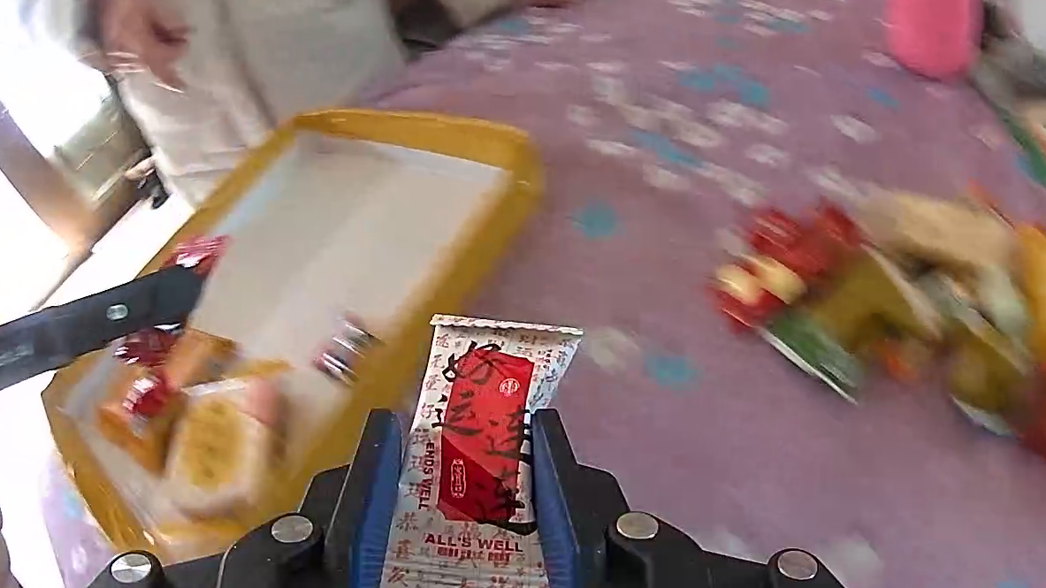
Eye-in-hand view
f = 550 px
> How wide do my fingers need to spread to hold the red label at <481, 432>?
1.7cm
> Which is more close to camera, the purple flowered cloth at <727, 81> or the red label at <481, 432>?
A) the purple flowered cloth
B) the red label
B) the red label
> Give me the direct distance from the red label at <481, 432> to the purple flowered cloth at <727, 81>.
A) 33.0cm
B) 15.6cm
A) 33.0cm
